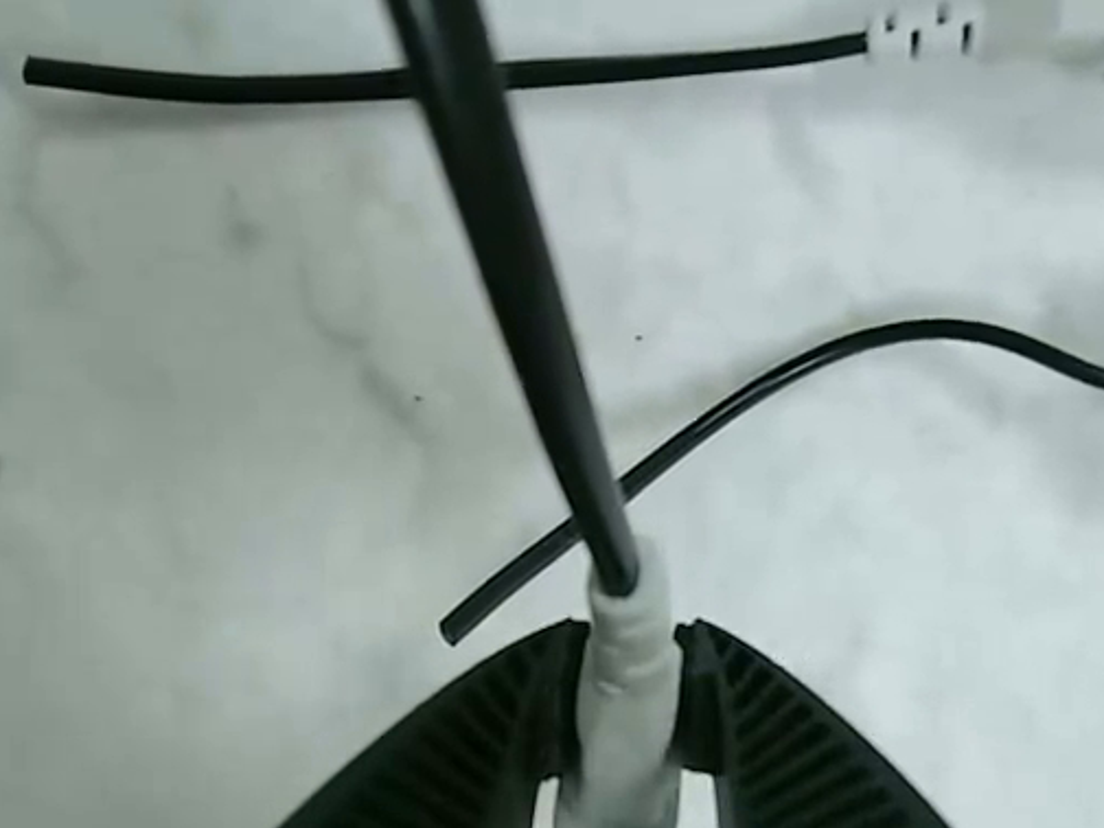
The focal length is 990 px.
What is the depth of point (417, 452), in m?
0.17
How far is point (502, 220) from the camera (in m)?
0.07
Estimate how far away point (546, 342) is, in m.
0.08
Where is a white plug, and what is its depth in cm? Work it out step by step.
Location: (614, 769)
Edges: (577, 698), (675, 712)
Size in pixels = √((675 - 577)² + (712 - 698)²) = 99 px
Physical size ≈ 1.2 cm
Distance from the camera = focal length × physical size / size in pixels = 990 × 1.2 / 99 = 12.0 cm
